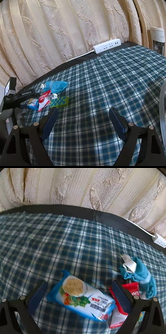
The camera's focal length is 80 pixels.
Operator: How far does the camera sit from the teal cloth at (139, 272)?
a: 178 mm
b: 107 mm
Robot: b: 107 mm
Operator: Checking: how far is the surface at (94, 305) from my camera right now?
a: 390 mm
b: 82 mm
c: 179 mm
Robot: b: 82 mm
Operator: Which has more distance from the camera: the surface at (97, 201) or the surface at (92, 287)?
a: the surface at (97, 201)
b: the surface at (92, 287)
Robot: a: the surface at (97, 201)
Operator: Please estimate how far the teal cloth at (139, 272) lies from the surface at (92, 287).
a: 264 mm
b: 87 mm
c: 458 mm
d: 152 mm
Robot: b: 87 mm
